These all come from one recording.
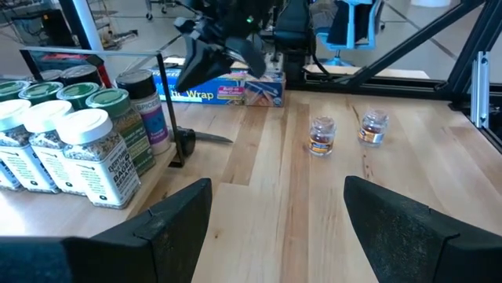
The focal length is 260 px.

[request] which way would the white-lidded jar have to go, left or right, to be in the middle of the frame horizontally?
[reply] right
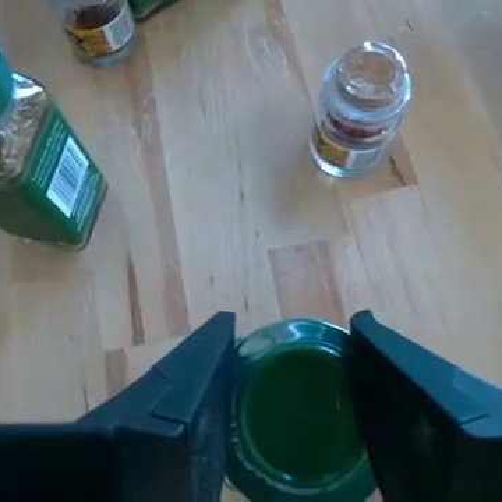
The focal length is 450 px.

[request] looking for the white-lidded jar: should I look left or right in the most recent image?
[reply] right
